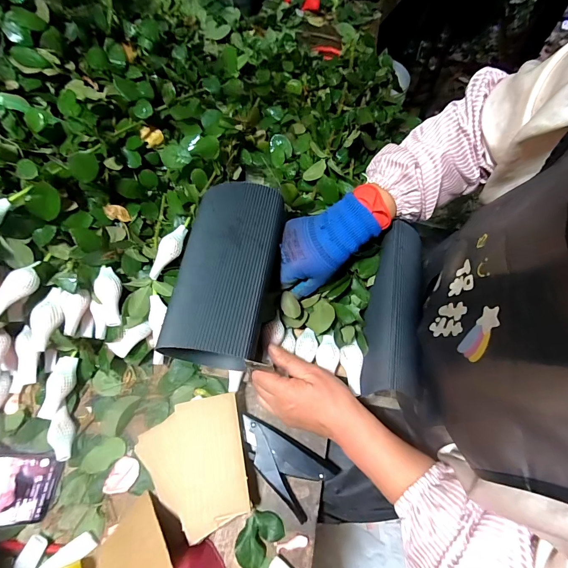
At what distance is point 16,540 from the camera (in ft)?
1.376

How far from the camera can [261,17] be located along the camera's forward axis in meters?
0.862

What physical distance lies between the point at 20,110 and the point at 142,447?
0.507m

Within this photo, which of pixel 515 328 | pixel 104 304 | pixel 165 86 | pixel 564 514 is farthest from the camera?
pixel 165 86

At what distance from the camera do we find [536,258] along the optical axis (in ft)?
0.802

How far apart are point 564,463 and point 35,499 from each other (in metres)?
0.554

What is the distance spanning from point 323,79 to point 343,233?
0.565 m

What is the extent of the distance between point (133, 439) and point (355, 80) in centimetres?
74.0

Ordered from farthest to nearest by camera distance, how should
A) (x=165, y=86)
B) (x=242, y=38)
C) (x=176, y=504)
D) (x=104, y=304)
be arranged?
(x=242, y=38), (x=165, y=86), (x=104, y=304), (x=176, y=504)

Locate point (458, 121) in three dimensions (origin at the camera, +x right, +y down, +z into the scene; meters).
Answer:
(0.205, -0.191, 0.382)

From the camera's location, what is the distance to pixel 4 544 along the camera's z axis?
41.7cm

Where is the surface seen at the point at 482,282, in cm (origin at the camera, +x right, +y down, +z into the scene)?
(17.7, -0.2, 29.2)

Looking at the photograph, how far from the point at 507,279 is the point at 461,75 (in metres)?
2.474

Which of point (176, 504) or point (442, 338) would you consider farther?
point (176, 504)

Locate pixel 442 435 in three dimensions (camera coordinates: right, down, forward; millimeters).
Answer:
(186, 176, 387)

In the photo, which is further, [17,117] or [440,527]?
[17,117]

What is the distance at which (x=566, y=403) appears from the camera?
0.202 m

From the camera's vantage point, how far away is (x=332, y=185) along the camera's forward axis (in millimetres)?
511

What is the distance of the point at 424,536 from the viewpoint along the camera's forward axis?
303 millimetres

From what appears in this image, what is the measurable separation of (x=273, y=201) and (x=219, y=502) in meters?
0.369

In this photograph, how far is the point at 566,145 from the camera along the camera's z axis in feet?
0.865

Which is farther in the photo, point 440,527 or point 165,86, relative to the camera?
point 165,86

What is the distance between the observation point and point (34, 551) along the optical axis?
16.16 inches
